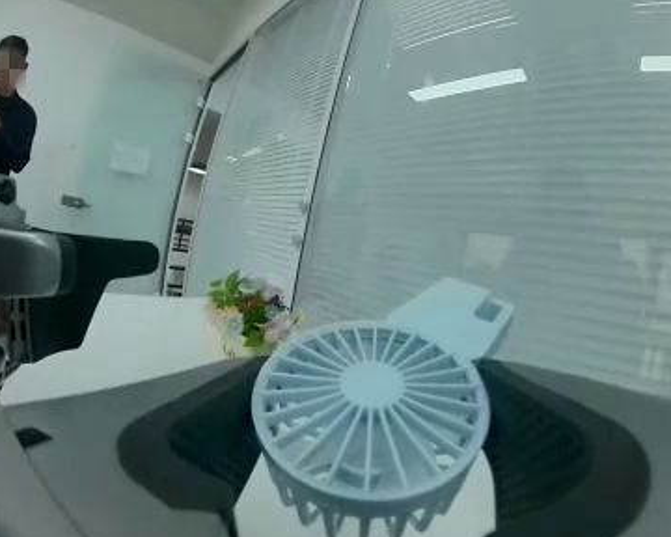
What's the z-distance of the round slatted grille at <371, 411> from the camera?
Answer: 0.076 meters
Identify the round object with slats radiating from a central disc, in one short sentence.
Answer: It looks like a small handheld fan.
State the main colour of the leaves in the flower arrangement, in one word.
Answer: Green
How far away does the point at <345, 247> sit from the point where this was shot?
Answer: 0.673 meters
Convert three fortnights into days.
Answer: 42 days
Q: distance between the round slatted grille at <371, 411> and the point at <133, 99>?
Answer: 2.782 meters
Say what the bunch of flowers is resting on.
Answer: The flowers are on a white table.
